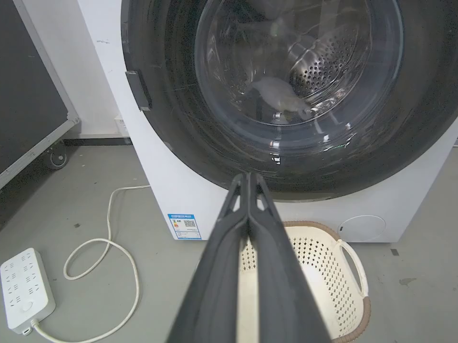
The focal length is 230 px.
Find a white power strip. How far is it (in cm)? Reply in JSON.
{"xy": [29, 303], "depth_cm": 54.4}
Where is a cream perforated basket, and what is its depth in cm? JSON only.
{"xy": [341, 298], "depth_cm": 47.6}
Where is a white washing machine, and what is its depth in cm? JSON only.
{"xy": [311, 92], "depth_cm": 41.4}
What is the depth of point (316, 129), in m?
0.448
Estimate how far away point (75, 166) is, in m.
1.058
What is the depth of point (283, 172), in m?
0.431
